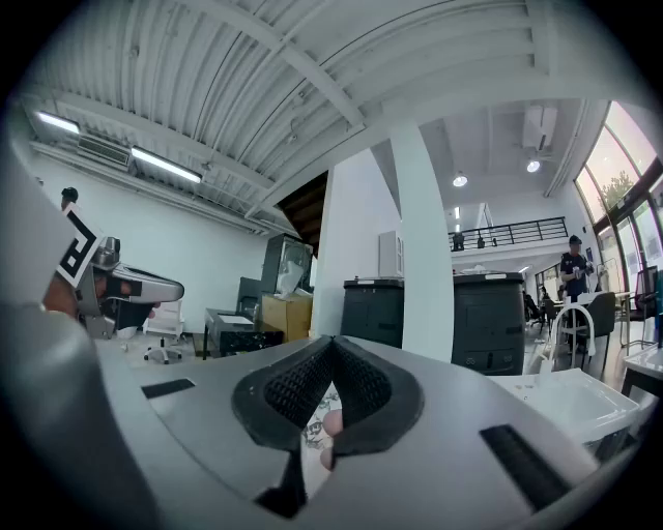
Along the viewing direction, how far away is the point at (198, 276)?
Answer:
approx. 111 in
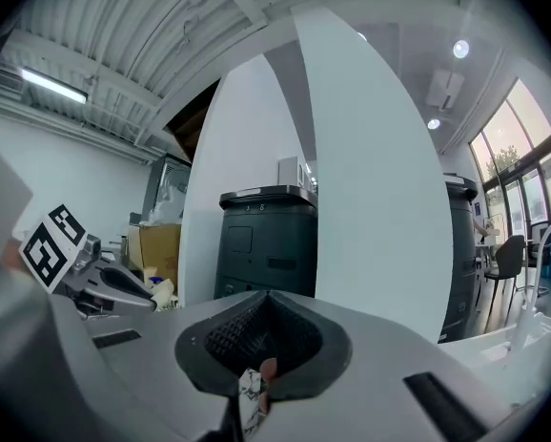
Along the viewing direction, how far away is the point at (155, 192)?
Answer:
approx. 51 in
